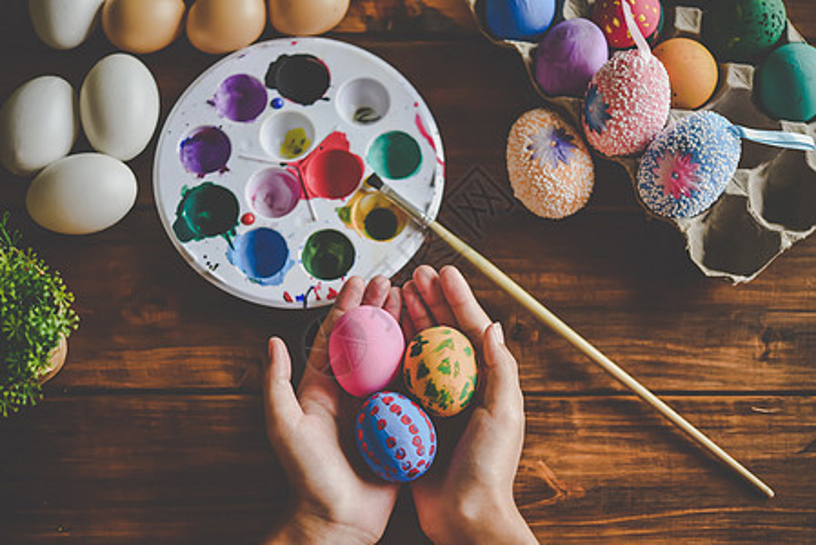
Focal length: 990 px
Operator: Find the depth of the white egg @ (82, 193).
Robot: About 52.9 centimetres.
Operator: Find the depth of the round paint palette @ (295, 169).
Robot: About 56.2 centimetres.
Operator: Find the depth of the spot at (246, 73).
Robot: About 56.3 centimetres.
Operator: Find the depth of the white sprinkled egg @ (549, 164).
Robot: About 53.3 centimetres.
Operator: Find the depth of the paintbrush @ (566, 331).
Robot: About 55.0 centimetres.
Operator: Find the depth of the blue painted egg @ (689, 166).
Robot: About 50.8 centimetres.
